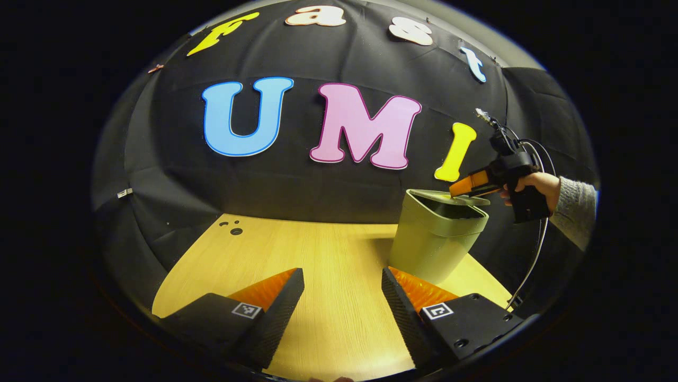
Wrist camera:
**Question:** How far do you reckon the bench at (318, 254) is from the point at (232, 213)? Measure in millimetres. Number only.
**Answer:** 440

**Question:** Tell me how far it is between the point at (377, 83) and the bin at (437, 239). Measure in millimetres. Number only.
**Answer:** 517

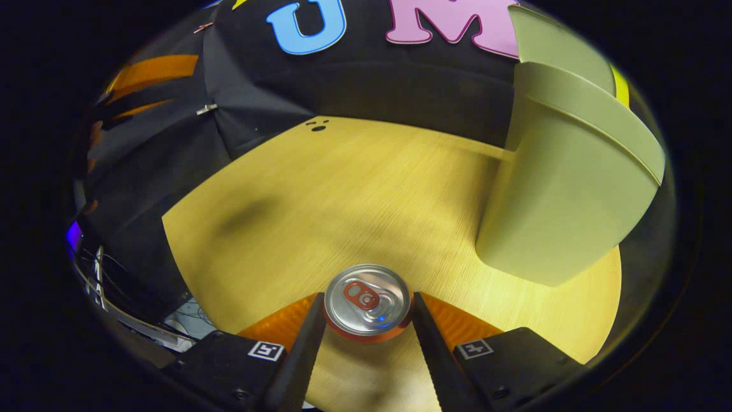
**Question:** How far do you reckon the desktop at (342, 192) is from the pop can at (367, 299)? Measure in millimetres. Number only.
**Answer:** 292

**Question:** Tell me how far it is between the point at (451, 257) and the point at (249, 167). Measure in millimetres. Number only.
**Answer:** 572

